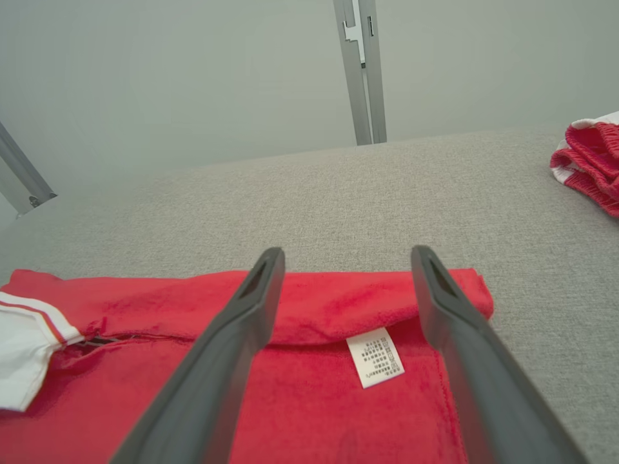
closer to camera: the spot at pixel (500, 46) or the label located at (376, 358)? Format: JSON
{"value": "label located at (376, 358)"}

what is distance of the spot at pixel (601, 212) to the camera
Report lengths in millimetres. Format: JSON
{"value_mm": 236}

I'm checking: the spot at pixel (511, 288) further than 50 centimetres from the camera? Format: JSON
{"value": false}

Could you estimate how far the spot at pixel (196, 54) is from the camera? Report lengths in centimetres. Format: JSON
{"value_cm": 70.8}

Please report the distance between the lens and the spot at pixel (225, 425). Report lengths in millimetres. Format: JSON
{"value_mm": 67}

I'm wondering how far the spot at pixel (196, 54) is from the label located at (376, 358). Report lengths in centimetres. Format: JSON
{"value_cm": 75.7}

